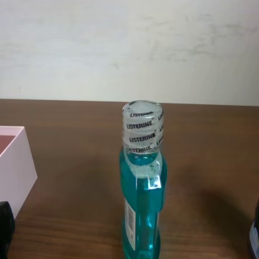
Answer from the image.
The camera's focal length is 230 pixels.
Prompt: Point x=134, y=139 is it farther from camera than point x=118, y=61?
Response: No

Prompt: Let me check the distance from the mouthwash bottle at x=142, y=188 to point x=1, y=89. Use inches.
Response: 23.7

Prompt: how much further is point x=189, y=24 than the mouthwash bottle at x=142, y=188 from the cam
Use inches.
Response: 13.8

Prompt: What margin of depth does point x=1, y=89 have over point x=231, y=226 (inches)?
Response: 13.3

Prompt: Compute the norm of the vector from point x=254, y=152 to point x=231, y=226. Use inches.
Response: 7.4

